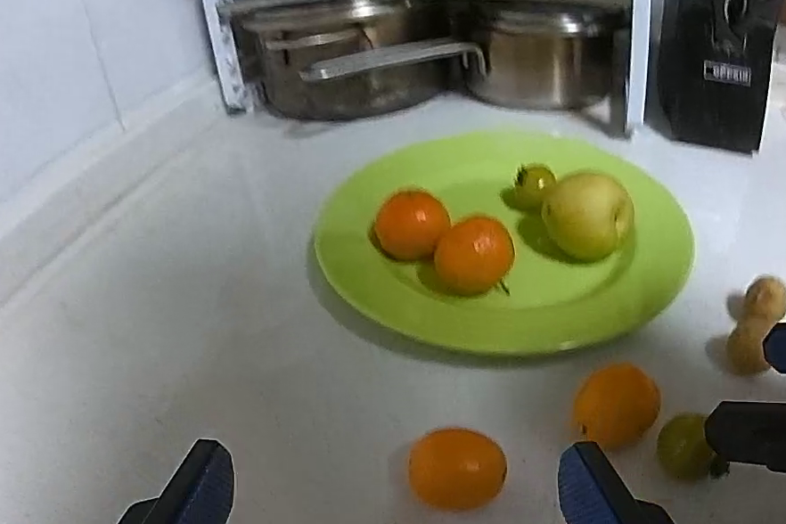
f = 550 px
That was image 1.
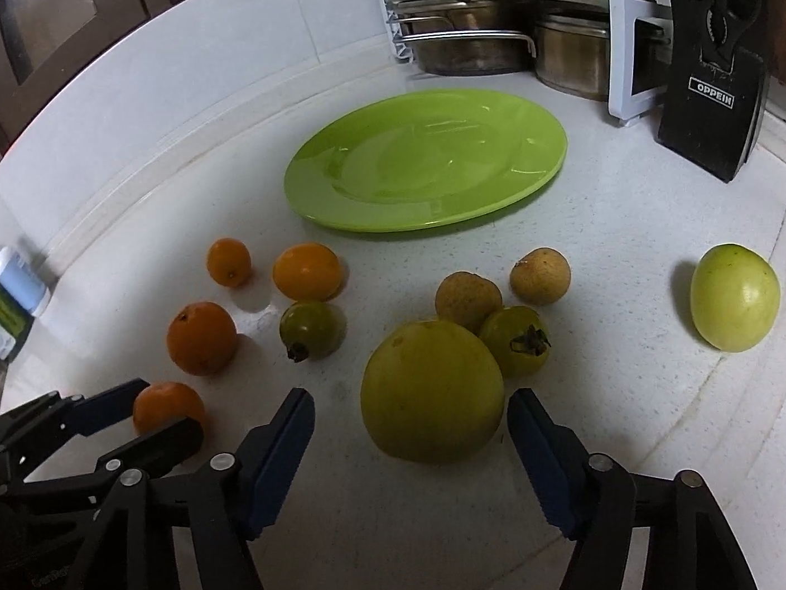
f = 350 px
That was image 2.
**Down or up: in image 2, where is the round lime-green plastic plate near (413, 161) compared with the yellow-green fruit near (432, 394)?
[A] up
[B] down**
A

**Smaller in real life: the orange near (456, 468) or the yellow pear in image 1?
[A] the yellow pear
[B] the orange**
B

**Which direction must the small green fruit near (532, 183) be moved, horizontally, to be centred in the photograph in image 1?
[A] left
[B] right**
A

